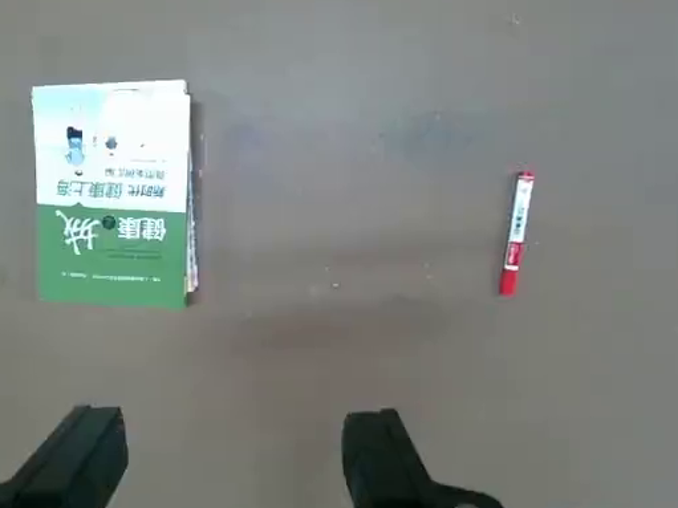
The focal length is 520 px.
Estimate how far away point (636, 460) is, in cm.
63.2
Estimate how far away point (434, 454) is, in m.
0.646
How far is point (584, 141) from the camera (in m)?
0.570
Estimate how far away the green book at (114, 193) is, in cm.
58.4
